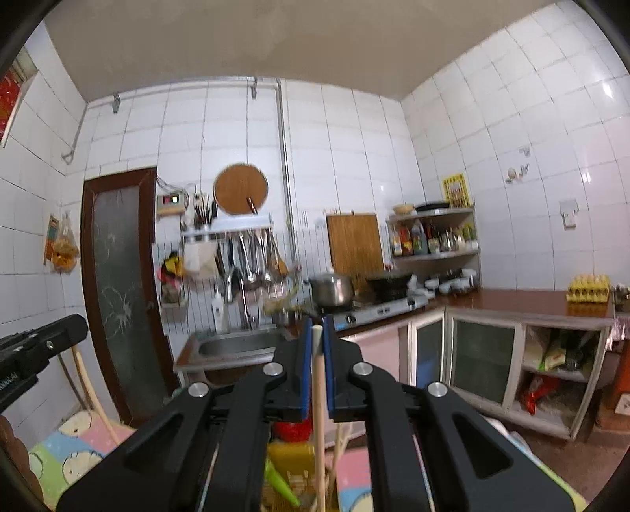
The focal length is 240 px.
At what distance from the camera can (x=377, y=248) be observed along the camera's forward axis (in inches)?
72.52

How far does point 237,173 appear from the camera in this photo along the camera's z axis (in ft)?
4.90

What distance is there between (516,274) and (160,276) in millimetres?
2417

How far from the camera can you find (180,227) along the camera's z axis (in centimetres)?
136.3

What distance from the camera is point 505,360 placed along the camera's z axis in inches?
36.15

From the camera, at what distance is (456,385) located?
1.25 metres

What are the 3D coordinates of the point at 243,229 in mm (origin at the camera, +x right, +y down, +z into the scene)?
(-447, -181, 1437)

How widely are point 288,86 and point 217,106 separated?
0.64 meters

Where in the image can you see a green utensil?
(280, 486)

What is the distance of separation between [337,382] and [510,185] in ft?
6.24

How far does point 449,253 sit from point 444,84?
60.65 inches

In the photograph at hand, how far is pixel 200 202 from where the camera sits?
1383 millimetres

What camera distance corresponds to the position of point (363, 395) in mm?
70

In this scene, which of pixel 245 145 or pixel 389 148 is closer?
pixel 245 145

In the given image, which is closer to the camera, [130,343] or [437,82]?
[130,343]

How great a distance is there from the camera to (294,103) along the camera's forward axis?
5.548ft

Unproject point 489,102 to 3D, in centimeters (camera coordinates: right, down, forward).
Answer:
(133.1, -119.8, 121.0)

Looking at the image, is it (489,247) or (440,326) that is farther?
(489,247)
